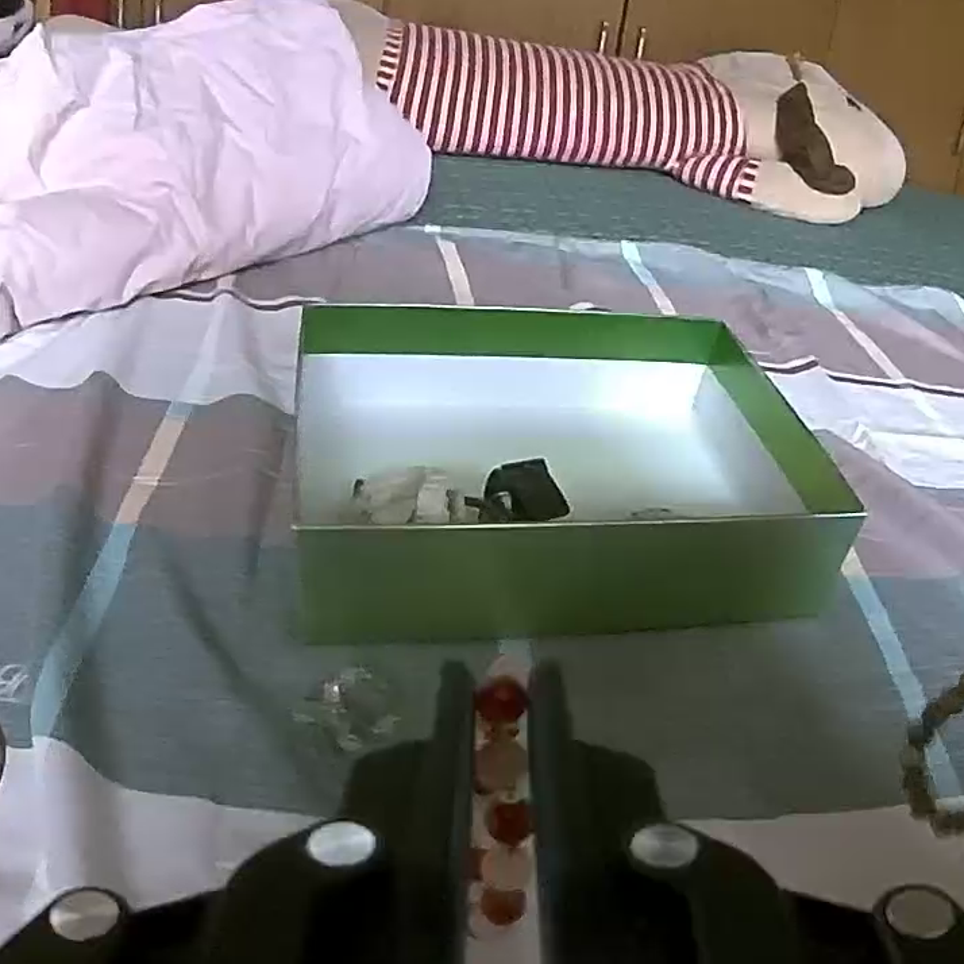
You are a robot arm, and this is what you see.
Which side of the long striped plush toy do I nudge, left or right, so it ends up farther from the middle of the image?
Left.
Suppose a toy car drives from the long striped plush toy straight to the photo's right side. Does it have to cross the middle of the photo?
No.
